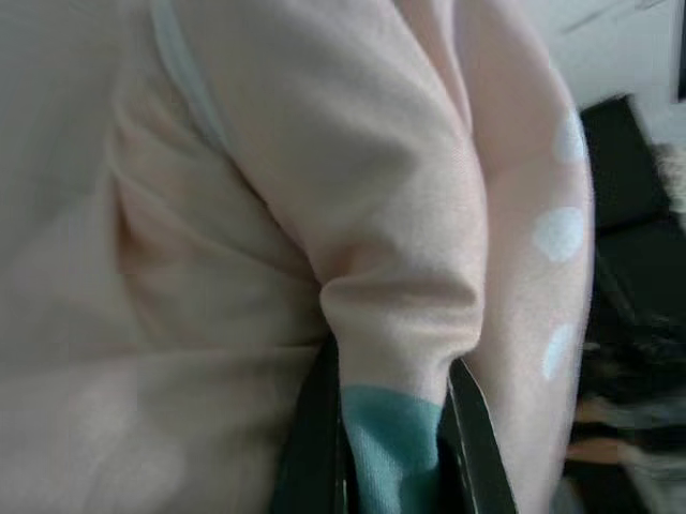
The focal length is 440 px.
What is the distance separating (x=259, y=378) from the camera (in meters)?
0.086

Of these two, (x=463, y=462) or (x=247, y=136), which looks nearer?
(x=463, y=462)

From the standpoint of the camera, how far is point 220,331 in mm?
96

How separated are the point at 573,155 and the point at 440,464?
80 millimetres

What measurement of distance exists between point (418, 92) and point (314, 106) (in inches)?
0.74

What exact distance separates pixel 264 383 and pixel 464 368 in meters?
0.038

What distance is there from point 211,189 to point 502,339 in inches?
2.78

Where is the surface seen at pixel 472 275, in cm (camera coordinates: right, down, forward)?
(2.1, 0.4, 7.2)

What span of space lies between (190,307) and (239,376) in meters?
0.022

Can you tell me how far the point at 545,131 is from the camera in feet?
0.352

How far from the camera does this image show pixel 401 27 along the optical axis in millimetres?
82

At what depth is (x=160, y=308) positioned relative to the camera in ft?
0.330

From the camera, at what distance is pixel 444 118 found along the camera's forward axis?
0.257 feet

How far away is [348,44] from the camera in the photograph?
0.078 meters

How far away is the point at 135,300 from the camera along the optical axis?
10.2cm

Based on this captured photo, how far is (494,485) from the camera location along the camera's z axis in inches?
2.44

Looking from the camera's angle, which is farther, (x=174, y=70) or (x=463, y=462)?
(x=174, y=70)

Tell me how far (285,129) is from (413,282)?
0.126 feet

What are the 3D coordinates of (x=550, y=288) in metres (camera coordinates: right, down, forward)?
(0.045, 0.008, 0.096)

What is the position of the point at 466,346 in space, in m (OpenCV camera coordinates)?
(0.020, 0.016, 0.073)
